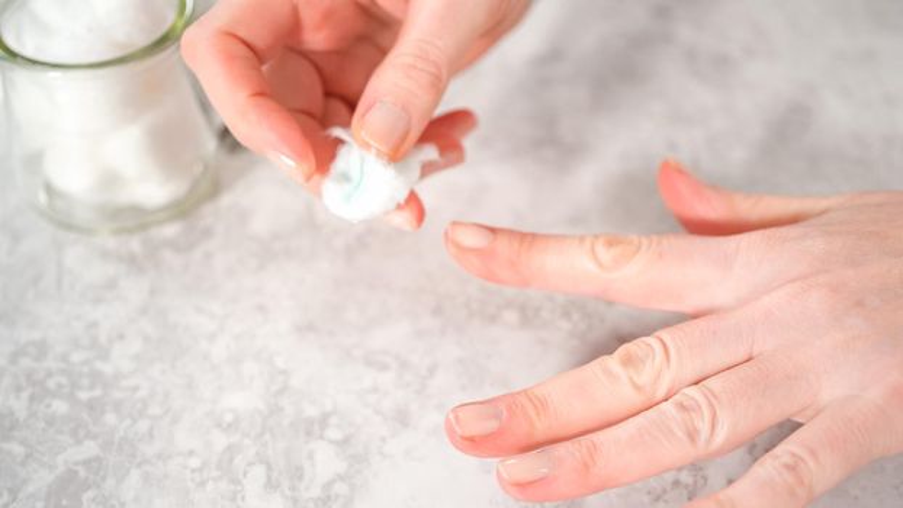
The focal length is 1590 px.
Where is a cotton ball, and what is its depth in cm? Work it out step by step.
Pixel: (370, 179)
Edges: (323, 192), (437, 160)
Apparent size = √((437 - 323)² + (192 - 160)²) = 118 px
Physical size ≈ 3.3 cm
Depth = focal length · physical size / apparent size = 1590 · 3.3 / 118 = 44.5 cm
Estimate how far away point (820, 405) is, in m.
0.42
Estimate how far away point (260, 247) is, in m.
0.49
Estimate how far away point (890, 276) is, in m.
0.44
